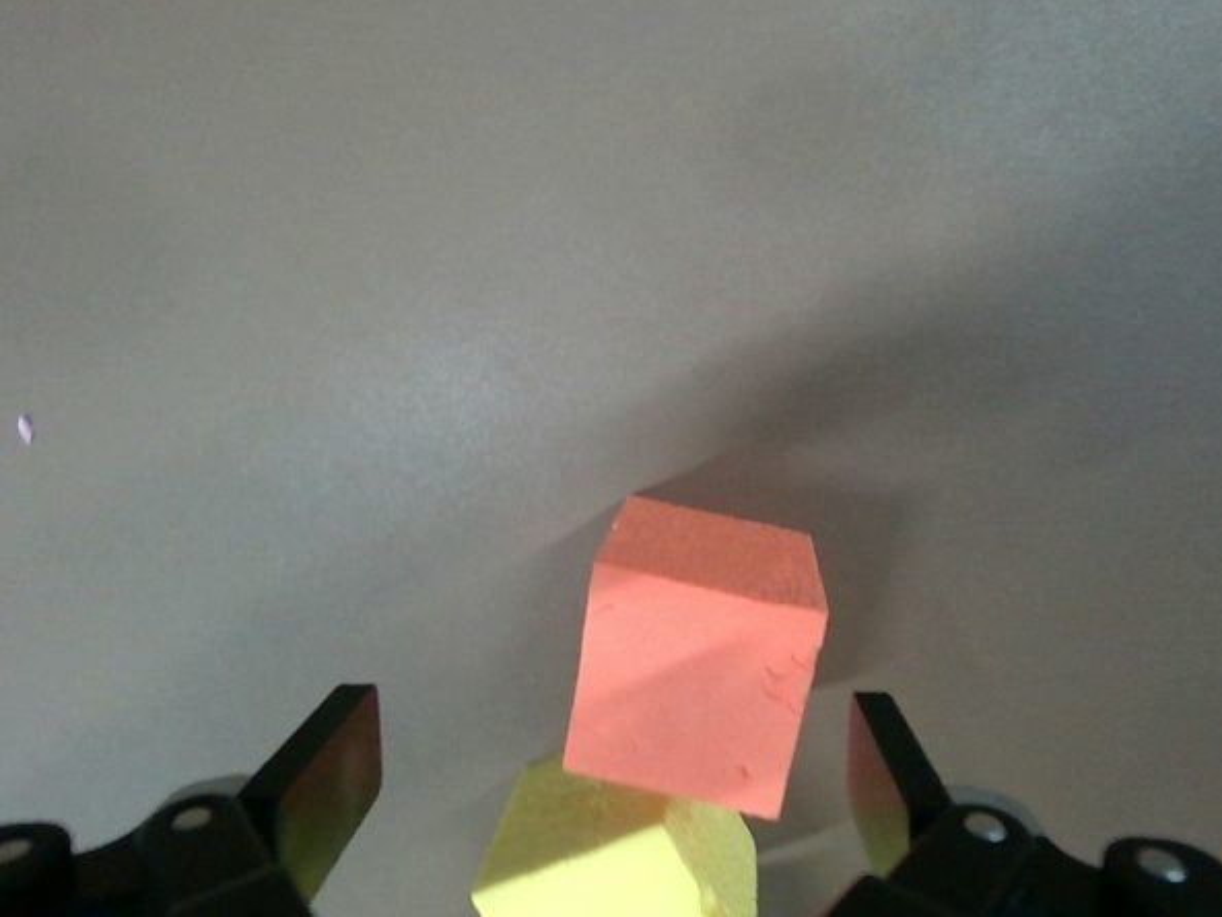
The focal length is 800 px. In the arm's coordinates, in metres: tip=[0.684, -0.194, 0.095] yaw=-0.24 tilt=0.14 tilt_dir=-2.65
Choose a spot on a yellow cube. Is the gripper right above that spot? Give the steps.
Yellow cube: at (615, 862)
Where the gripper would land: (641, 646)
Error right in the image ≈ -0.010 m
Error up in the image ≈ -0.065 m
Image right, in the arm's axes = (cos(yaw), sin(yaw)) = (cos(-0.24), sin(-0.24)) = (0.971, -0.238)
Image up, in the arm's axes = (-sin(yaw), cos(yaw)) = (0.238, 0.971)
Move = error right × image right + error up × image up = -0.010 × (0.971, -0.238) + (-0.065) × (0.238, 0.971) = (-0.025, -0.061) m
Target = tip + move = (0.684, -0.194) + (-0.025, -0.061) = (0.659, -0.255) m
Distance to move = √((-0.025)² + (-0.061)²) = 0.066 m
Lined up (within 0.02 m)? 0.066 ≥ 0.02, so no
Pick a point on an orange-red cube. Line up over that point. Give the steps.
Orange-red cube: at (689, 683)
Where the gripper would land: (641, 646)
Error right in the image ≈ 0.012 m
Error up in the image ≈ -0.010 m
Image right, in the arm's axes = (cos(yaw), sin(yaw)) = (cos(-0.24), sin(-0.24)) = (0.971, -0.238)
Image up, in the arm's axes = (-sin(yaw), cos(yaw)) = (0.238, 0.971)
Move = error right × image right + error up × image up = 0.012 × (0.971, -0.238) + (-0.010) × (0.238, 0.971) = (0.009, -0.013) m
Target = tip + move = (0.684, -0.194) + (0.009, -0.013) = (0.693, -0.207) m
Distance to move = √(0.009² + (-0.013)²) = 0.016 m
Lined up before the move (within 0.02 m)? 0.016 < 0.02, so yes
